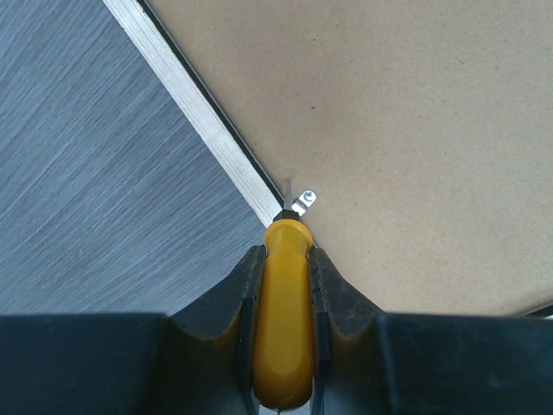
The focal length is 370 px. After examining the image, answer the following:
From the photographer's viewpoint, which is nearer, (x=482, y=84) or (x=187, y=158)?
(x=482, y=84)

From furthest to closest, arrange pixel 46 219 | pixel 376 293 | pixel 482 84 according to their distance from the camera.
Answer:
pixel 46 219 → pixel 376 293 → pixel 482 84

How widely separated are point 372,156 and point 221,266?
0.122m

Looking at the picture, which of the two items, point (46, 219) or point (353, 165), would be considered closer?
point (353, 165)

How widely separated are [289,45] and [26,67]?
6.43 inches

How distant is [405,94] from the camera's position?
182mm

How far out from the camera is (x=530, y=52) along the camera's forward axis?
16.4cm

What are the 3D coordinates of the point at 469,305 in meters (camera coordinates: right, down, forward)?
(0.116, 0.059, 0.218)

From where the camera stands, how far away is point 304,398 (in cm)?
8.5

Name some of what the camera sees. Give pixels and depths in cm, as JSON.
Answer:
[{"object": "yellow-handled screwdriver", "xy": [286, 320], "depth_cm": 9.6}, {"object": "board", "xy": [460, 147], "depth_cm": 18.5}, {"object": "small metal clip", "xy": [304, 201], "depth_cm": 21.7}]

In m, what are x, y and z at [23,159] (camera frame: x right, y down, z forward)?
(-0.169, -0.032, 0.254)

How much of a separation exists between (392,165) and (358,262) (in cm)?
6.3

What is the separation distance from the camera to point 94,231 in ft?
0.862

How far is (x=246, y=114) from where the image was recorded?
0.206 metres

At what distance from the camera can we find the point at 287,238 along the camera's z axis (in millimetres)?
134

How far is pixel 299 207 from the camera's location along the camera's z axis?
0.218m

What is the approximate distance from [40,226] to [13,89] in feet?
0.308

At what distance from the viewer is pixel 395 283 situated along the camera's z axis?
0.223 meters
